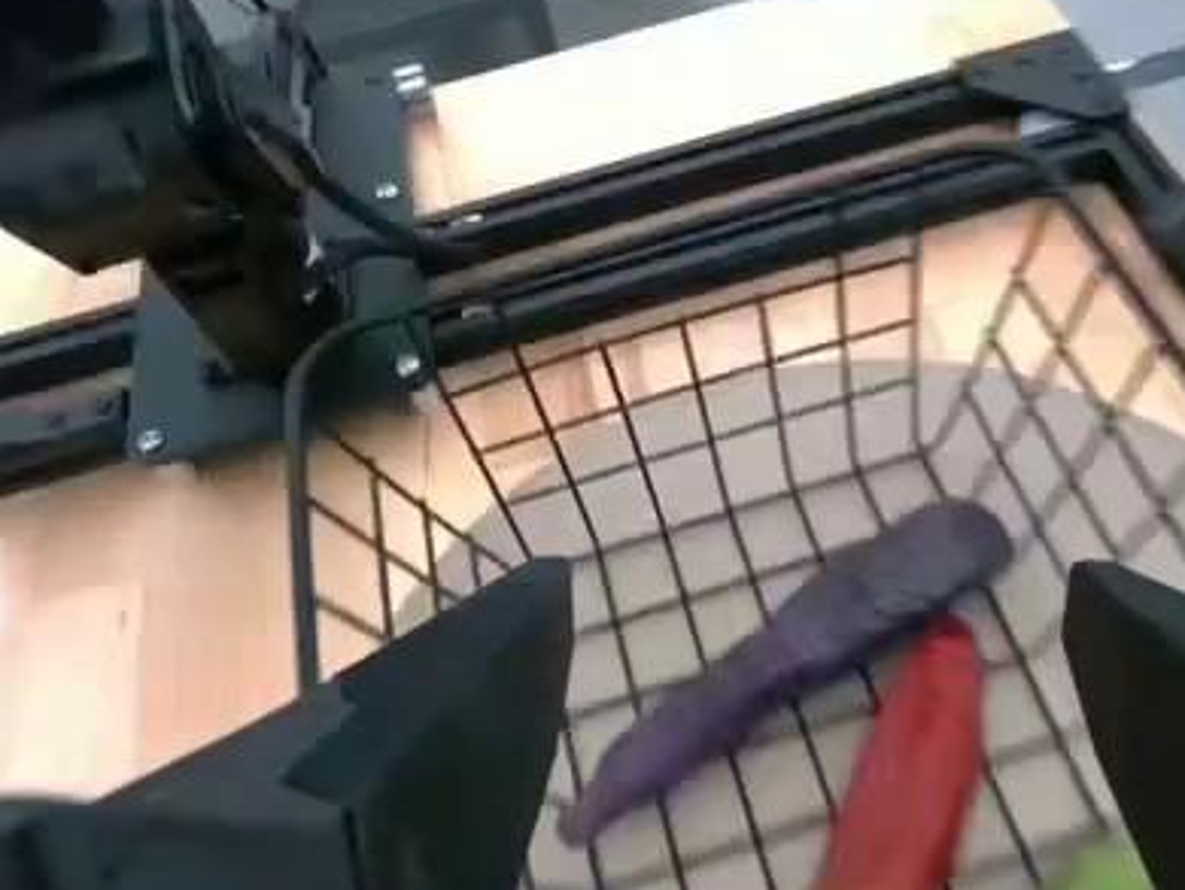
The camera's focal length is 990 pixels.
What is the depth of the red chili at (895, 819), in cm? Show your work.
Actual span ≈ 3.4 cm
Opposite edges: (845, 801), (959, 843)
Span in pixels = √((959 − 845)² + (843 − 801)²) = 121 px
Depth = focal length × actual span / span in pixels = 990 × 3.4 / 121 = 27.8 cm
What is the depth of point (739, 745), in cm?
31.4
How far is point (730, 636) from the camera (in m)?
0.340
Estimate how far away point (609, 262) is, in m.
0.421
